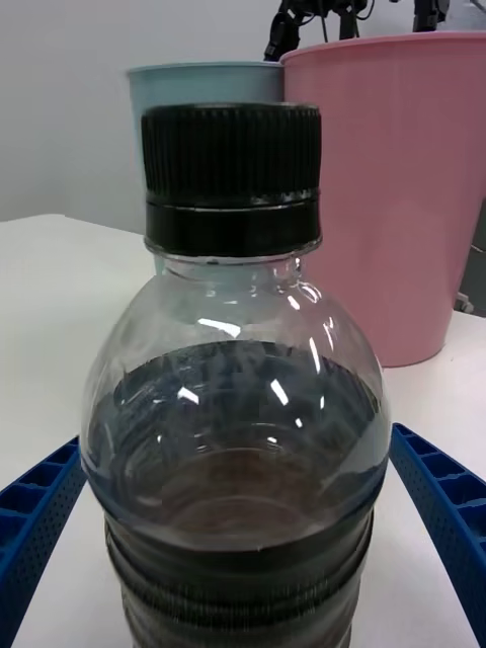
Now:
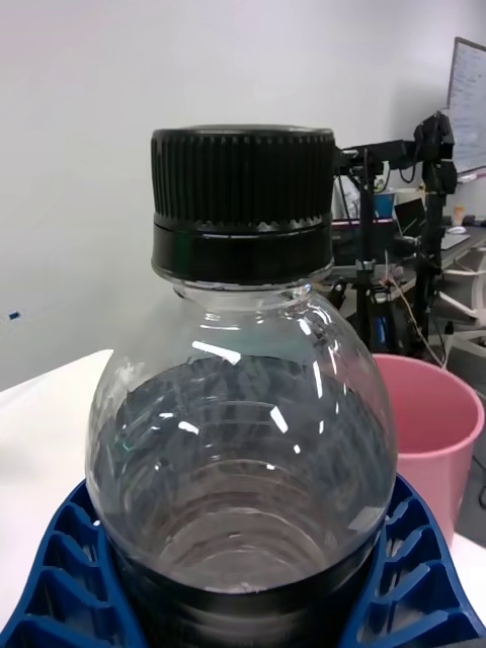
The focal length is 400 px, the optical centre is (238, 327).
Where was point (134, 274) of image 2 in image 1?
[83, 173]
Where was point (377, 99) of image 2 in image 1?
hidden
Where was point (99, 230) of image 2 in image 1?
[42, 112]
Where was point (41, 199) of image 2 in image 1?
out of view
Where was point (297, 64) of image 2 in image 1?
out of view
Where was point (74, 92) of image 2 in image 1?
out of view
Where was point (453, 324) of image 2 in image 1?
hidden
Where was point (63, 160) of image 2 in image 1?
out of view
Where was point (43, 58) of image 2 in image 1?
out of view
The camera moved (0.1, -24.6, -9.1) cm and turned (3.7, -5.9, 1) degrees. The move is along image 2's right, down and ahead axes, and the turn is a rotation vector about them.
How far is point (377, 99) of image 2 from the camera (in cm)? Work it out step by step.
Same point in image 1: hidden, so can't triangulate
Depth ~ 256.0 cm
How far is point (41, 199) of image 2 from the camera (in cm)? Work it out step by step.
Same point in image 1: out of view, so can't triangulate
Depth ~ 131.9 cm
